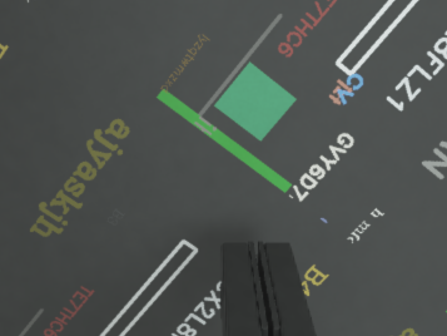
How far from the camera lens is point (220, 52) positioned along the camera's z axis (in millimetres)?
109

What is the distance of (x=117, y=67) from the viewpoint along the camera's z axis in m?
0.11

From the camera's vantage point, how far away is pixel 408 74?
0.11m

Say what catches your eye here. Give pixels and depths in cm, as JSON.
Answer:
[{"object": "book", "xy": [209, 107], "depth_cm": 11.3}]

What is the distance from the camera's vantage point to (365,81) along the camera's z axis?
0.368 ft

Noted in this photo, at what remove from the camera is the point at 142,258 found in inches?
4.91

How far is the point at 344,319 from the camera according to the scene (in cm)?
13.3

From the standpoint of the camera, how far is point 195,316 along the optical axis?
131 mm

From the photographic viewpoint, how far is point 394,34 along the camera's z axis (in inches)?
4.28
